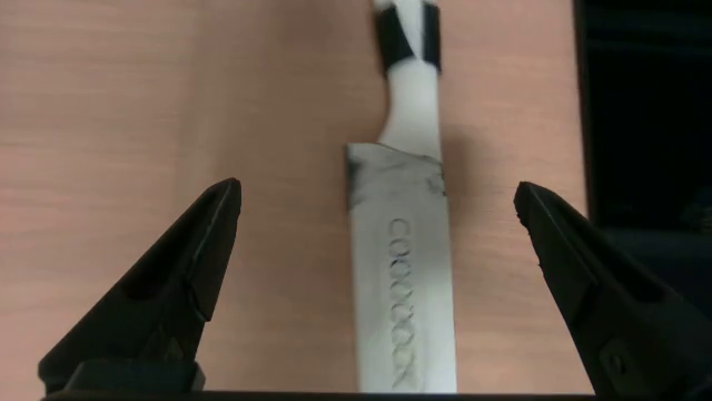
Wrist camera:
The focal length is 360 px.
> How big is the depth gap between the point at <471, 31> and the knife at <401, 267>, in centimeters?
~4.5 cm.
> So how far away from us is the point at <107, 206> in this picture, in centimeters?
~18.5 cm.
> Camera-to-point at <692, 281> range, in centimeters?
~19.2 cm.
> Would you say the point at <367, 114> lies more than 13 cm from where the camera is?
Yes.
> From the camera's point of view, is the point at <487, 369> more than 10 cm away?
Yes.
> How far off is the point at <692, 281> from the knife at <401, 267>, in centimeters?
~16.0 cm.
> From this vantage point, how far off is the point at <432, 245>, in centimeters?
~18.1 cm.
